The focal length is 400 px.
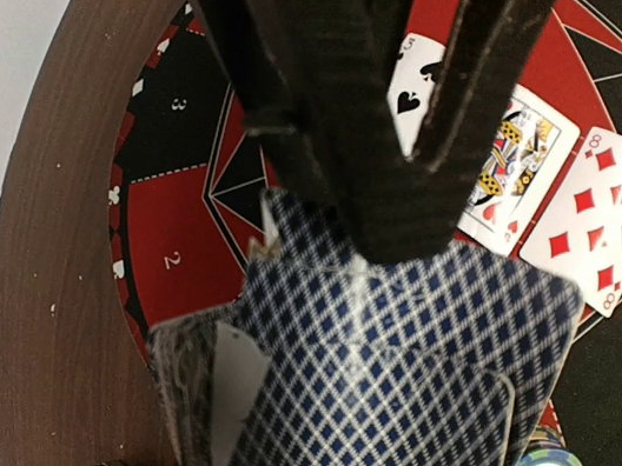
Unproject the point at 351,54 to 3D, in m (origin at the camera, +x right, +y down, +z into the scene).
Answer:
(0.005, -0.021, 0.044)

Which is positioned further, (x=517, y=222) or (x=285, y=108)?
(x=517, y=222)

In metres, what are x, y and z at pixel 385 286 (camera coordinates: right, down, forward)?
(0.010, 0.007, 0.053)

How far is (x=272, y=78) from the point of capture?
7.6cm

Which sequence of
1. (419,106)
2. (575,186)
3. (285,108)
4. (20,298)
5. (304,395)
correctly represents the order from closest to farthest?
(304,395), (285,108), (575,186), (419,106), (20,298)

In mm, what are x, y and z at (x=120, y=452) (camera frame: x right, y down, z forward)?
(-155, 176, 262)

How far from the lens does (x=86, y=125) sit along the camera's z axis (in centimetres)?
32.6

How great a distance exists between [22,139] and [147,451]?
0.38 m

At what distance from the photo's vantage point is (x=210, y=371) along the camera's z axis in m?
0.06

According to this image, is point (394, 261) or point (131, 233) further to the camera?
point (131, 233)

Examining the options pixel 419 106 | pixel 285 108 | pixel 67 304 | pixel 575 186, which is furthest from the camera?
pixel 67 304

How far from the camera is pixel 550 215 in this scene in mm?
172

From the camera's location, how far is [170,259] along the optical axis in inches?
10.18

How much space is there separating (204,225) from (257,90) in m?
0.19

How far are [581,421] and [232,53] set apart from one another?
0.22m

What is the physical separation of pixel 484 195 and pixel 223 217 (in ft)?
0.51

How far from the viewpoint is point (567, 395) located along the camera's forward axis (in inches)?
6.26

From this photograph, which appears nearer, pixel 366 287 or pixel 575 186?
pixel 366 287

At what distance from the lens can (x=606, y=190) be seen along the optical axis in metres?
0.16

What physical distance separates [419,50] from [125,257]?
9.73 inches

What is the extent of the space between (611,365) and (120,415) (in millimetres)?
330

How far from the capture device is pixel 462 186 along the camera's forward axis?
0.06m

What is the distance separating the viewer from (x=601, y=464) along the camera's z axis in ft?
0.47
